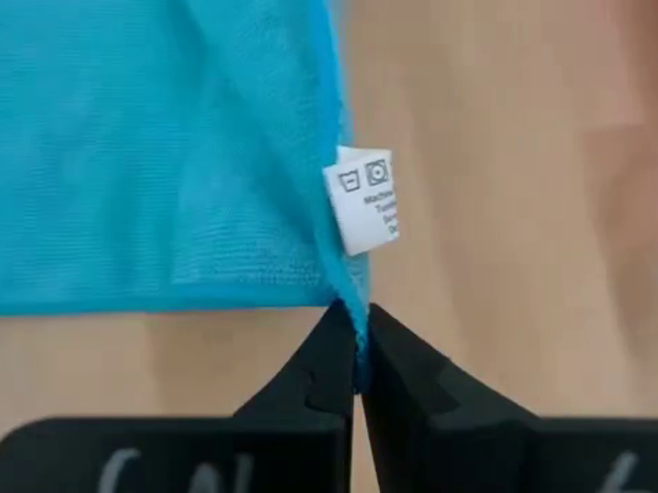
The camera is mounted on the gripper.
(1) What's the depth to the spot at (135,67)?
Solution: 198 millimeters
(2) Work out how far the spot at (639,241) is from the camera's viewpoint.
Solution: 243 millimeters
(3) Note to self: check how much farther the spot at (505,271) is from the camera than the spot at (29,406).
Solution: 45 millimeters
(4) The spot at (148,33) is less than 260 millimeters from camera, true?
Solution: Yes
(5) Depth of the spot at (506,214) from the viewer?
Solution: 230 millimeters
